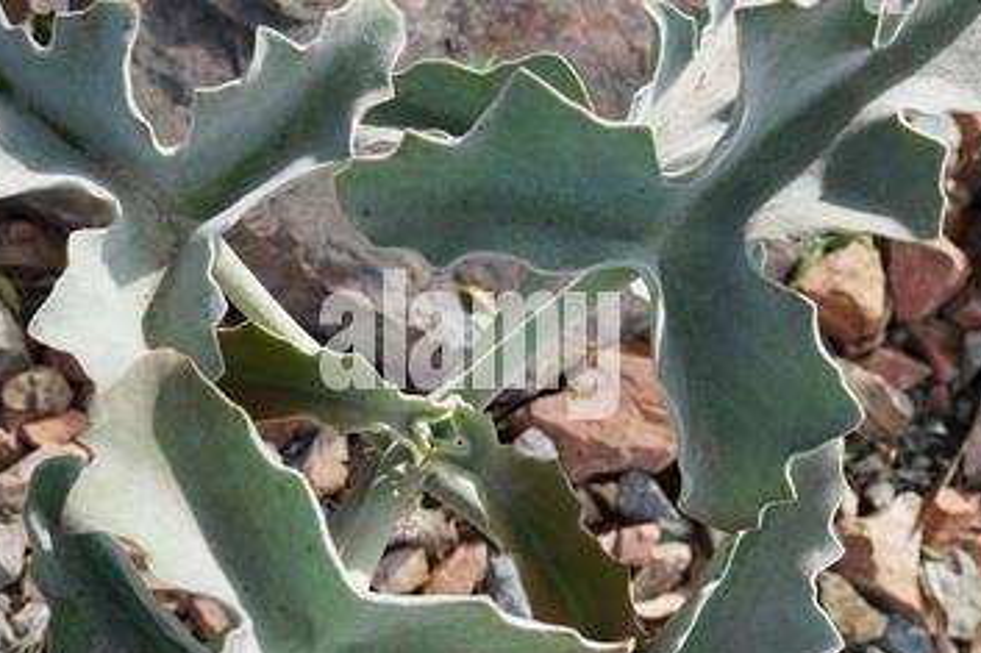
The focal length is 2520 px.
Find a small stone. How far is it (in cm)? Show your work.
Location: (607, 432)
Opposite edges: (512, 429), (668, 415)
Size in pixels = √((668 − 512)² + (429 − 415)²) = 157 px
Physical size ≈ 4.5 cm
Distance from the camera = focal length × physical size / size in pixels = 2520 × 4.5 / 157 = 72.2 cm
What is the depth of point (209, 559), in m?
0.47
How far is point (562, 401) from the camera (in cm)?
72.3
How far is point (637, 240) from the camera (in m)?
0.49
